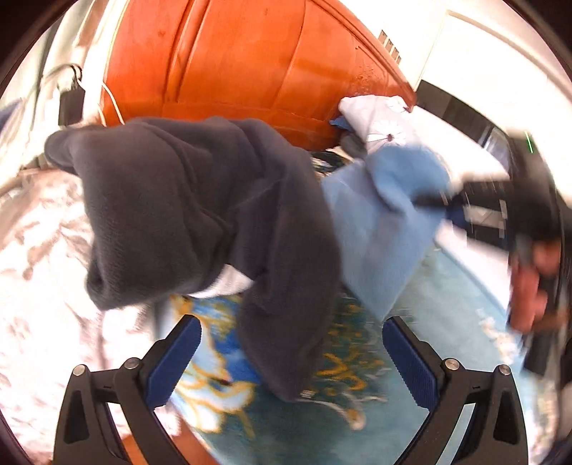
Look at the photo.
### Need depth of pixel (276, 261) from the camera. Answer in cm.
16

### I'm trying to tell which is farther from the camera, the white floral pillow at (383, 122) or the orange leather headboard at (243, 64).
white floral pillow

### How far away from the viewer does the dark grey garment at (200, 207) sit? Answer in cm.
16

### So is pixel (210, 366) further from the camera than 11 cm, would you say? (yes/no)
Yes.

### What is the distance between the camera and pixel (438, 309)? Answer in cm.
33

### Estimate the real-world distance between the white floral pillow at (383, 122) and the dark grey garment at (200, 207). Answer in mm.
634

